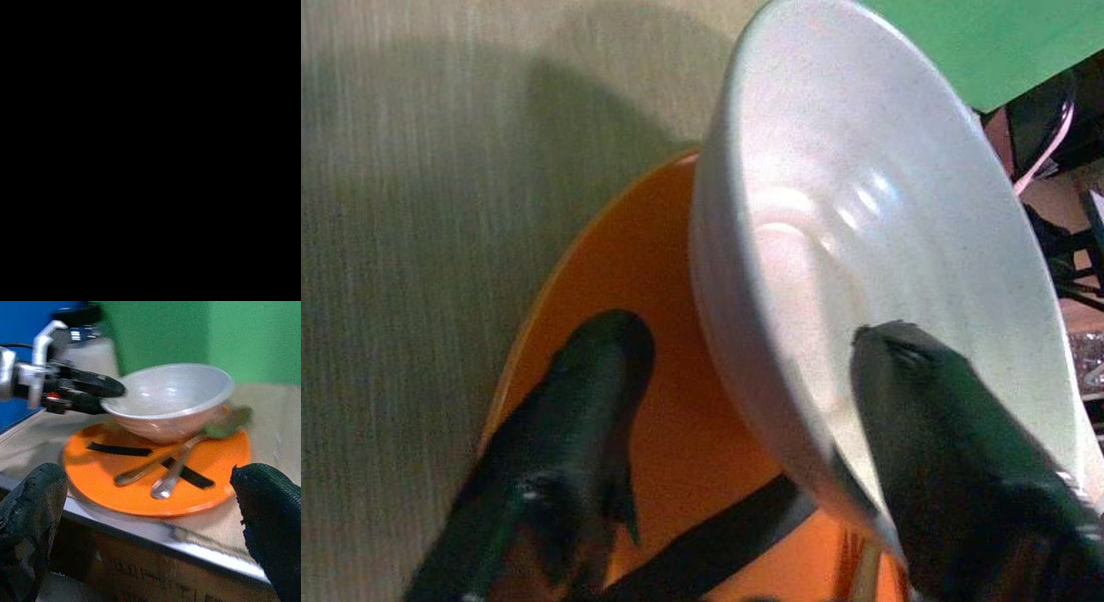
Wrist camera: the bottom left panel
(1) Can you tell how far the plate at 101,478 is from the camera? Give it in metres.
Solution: 0.291 metres.
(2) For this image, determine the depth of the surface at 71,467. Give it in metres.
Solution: It's 0.312 metres away.
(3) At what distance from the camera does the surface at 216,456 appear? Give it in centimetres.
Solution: About 28.7 centimetres.
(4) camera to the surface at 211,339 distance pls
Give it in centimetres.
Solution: Maybe 44.1 centimetres.
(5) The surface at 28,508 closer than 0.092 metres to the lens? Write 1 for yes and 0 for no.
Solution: 1
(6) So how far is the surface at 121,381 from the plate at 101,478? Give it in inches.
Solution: Around 6.0 inches.
